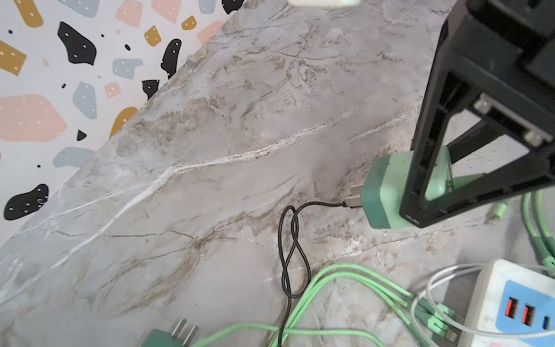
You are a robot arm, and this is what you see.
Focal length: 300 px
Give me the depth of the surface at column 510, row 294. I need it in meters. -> approx. 0.176 m
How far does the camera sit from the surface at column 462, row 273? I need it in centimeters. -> approx. 21.6 cm
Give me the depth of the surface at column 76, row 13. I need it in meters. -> approx. 0.386 m
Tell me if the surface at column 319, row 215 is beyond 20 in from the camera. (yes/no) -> no
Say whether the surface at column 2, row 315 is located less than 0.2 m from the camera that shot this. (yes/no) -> no
